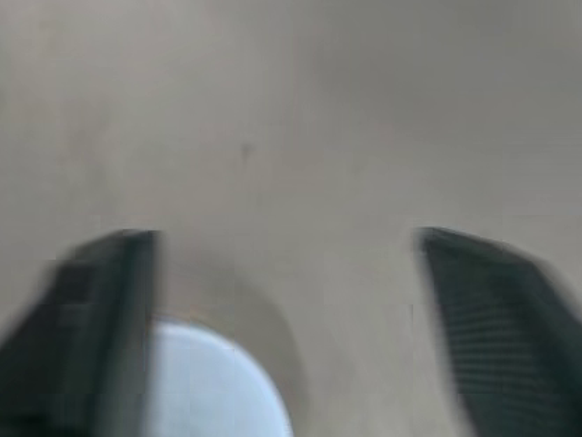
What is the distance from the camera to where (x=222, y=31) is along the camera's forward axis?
0.162 meters

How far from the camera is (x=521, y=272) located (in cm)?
8.1

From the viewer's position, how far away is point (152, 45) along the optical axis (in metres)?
0.161

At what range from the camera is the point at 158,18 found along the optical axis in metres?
0.162

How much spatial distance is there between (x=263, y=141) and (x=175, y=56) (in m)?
0.038

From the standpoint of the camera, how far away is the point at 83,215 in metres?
0.154

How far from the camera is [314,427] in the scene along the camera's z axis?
14.6cm

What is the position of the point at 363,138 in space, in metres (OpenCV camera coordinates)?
(0.020, -0.023, 0.157)

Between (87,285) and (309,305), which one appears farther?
(309,305)

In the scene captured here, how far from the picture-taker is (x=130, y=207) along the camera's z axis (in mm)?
154

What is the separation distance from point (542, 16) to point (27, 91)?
155mm

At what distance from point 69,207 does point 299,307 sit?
0.072m

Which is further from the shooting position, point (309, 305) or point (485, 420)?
point (309, 305)

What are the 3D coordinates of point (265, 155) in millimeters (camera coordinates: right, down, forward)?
(-7, -18, 156)

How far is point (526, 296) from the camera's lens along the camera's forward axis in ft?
0.251

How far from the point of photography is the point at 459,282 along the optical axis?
3.55 inches

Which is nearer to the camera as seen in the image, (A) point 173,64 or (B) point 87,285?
(B) point 87,285

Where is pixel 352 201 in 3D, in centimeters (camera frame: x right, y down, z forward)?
(1.7, -0.5, 15.4)

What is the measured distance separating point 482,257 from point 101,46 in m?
0.129
